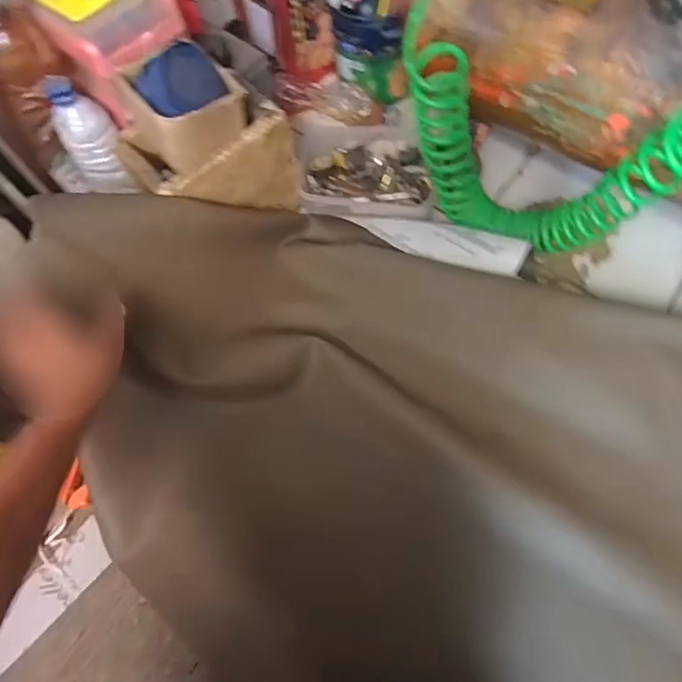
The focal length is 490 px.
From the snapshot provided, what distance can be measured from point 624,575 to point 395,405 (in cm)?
33.2

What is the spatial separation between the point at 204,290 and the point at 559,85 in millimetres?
489

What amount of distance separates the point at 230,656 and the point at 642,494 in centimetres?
52.1

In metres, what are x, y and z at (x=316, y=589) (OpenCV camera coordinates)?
(-0.030, 0.314, 0.608)

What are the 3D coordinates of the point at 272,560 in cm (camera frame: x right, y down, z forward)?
(-8.5, 27.8, 61.2)

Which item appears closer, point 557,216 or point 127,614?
point 127,614

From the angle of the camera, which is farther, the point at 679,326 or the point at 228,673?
the point at 679,326

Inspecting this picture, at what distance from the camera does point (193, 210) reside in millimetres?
677

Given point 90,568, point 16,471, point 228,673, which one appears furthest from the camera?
point 90,568

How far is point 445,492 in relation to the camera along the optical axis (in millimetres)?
620

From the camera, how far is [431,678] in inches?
21.76

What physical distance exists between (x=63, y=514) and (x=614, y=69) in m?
0.811

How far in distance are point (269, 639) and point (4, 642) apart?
0.301 m

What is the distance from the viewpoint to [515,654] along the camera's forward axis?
52.7cm

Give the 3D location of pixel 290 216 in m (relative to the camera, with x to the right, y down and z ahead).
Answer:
(-0.071, -0.177, 0.723)

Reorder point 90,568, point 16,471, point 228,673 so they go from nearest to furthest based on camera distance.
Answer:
point 16,471 → point 228,673 → point 90,568

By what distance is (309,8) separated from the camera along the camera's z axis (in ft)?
2.647

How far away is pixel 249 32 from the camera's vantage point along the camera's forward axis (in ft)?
2.940

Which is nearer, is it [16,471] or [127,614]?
[16,471]

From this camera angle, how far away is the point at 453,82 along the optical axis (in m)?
0.541

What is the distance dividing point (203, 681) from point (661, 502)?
570 millimetres

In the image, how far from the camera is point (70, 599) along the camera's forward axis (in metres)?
0.594

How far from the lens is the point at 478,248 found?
0.669 meters
